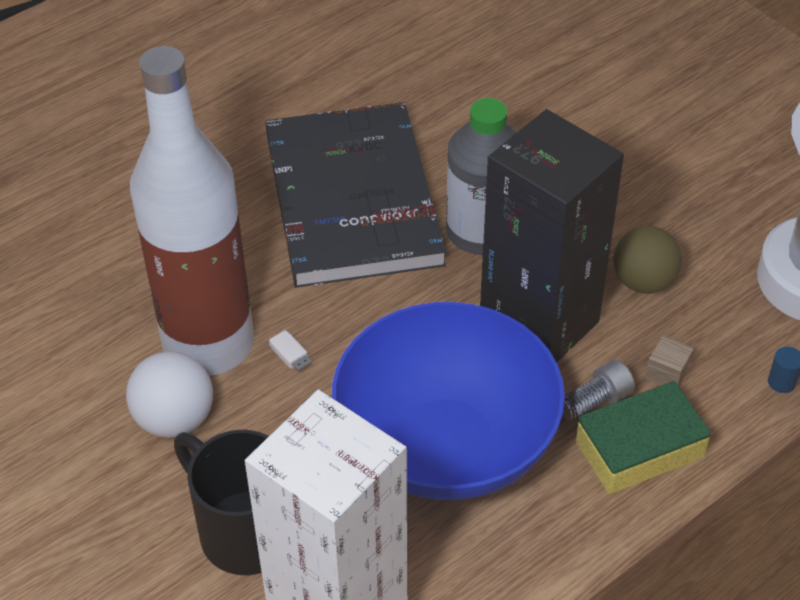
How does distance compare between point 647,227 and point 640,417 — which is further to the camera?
point 647,227

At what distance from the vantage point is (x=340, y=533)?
0.902 meters

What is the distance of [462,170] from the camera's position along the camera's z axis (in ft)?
4.079

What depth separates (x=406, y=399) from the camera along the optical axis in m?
1.204

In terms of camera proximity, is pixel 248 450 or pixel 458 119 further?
pixel 458 119

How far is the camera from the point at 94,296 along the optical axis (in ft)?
4.212

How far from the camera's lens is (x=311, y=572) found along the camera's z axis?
957 millimetres

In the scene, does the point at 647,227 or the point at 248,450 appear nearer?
the point at 248,450

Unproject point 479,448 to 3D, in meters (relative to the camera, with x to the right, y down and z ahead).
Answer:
(0.062, 0.115, 1.176)

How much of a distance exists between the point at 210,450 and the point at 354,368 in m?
0.143

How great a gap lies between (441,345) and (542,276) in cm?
11.0

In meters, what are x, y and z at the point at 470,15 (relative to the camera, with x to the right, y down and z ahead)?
(0.071, -0.285, 1.519)

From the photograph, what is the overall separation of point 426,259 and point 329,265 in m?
0.084

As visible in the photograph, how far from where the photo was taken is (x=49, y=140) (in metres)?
1.407

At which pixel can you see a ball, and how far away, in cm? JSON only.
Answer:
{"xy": [647, 259], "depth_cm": 124.0}

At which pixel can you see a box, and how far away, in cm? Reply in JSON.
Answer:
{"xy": [550, 229], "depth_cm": 111.0}

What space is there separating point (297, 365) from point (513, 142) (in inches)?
10.26

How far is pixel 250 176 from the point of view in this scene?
1375 mm

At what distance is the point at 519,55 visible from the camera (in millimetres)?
1480
